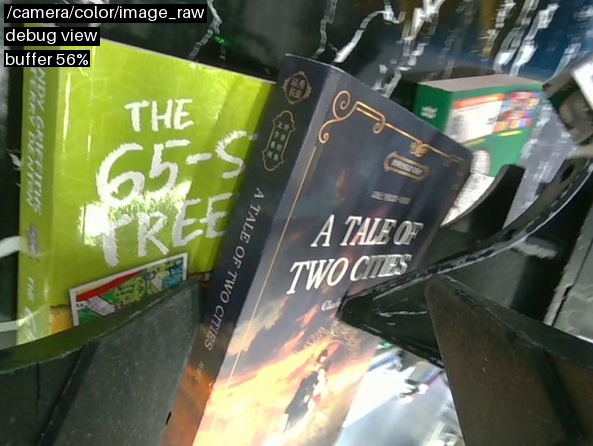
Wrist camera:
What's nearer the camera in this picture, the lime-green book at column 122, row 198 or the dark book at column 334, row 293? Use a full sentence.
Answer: In this photo, of the lime-green book at column 122, row 198 and the dark book at column 334, row 293, the one closer to the camera is the lime-green book.
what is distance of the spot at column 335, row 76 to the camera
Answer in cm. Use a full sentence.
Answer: In camera coordinates, the spot at column 335, row 76 has a depth of 12.0 centimeters.
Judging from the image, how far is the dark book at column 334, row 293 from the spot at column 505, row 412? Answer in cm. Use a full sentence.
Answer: The distance of the dark book at column 334, row 293 from the spot at column 505, row 412 is about 9.2 centimeters.
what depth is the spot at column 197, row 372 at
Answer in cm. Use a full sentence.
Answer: From the viewpoint of this photo, the spot at column 197, row 372 is 14.3 centimeters away.
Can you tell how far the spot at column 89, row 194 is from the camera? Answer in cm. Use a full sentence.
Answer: As far as I can tell, the spot at column 89, row 194 is 10.5 centimeters from the camera.
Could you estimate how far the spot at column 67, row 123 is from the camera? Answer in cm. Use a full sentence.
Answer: The spot at column 67, row 123 appears at a camera distance of 9.6 centimeters.
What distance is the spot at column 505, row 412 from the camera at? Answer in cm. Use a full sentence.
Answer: Along the camera's viewing axis, the spot at column 505, row 412 is 8.7 centimeters out.
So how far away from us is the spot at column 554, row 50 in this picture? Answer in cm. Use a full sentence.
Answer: The scene depth at the spot at column 554, row 50 is 37.8 centimeters.
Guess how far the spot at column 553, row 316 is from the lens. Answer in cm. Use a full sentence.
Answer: The spot at column 553, row 316 is at a depth of 15.7 centimeters.
